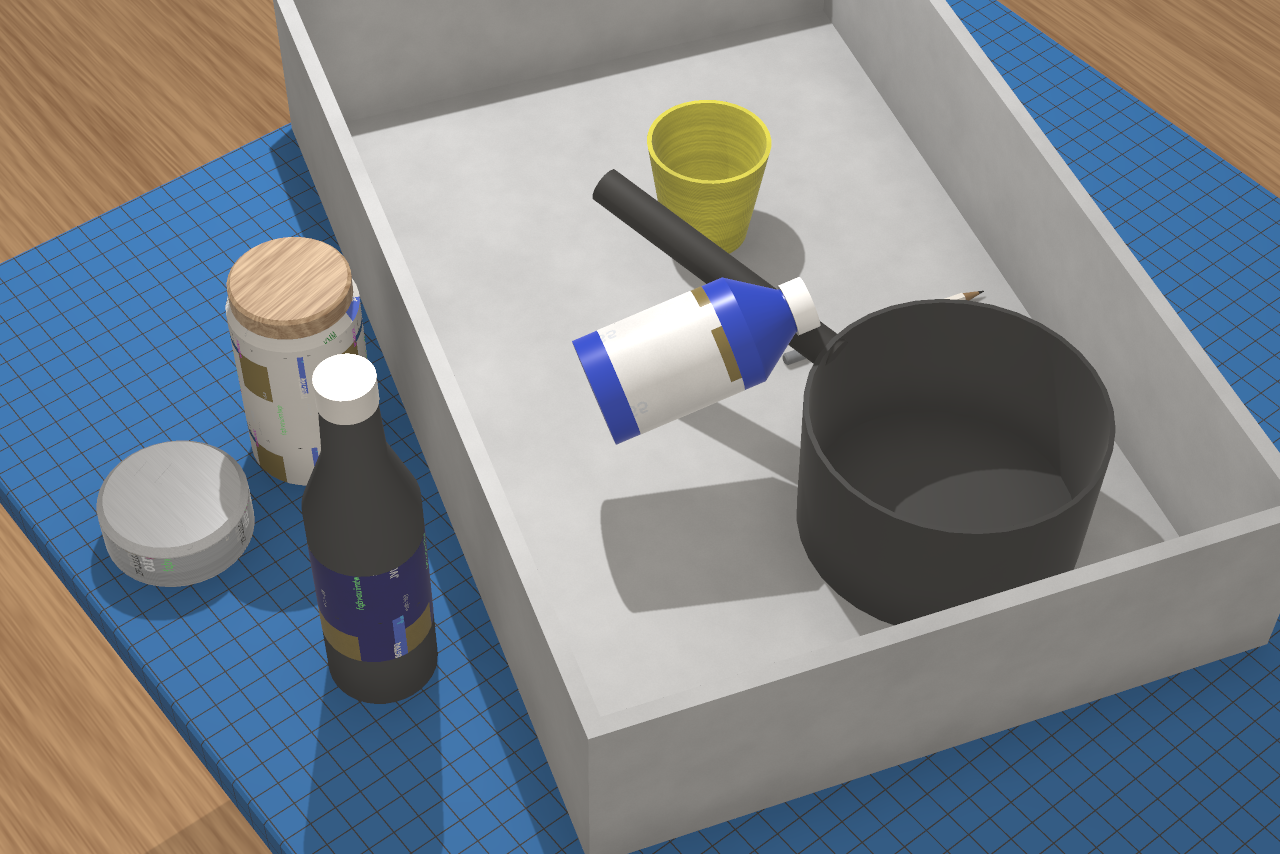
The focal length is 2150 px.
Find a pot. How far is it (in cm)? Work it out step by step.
Location: (926, 439)
Edge pixels: (799, 467), (1111, 452)
Span in the image = √((1111 - 799)² + (467 - 452)²) = 312 px
True span ≈ 17.1 cm
Distance = focal length · true span / span in the image = 2150 · 17.1 / 312 = 117.8 cm
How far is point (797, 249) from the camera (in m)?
1.390
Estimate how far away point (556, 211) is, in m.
1.411
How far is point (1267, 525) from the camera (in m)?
1.098
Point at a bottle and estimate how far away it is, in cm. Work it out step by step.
Location: (367, 543)
Edge pixels: (306, 538), (423, 518)
Span in the image = √((423 - 306)² + (538 - 518)²) = 119 px
True span ≈ 5.9 cm
Distance = focal length · true span / span in the image = 2150 · 5.9 / 119 = 106.6 cm
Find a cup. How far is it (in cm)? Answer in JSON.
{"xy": [710, 155], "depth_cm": 139.2}
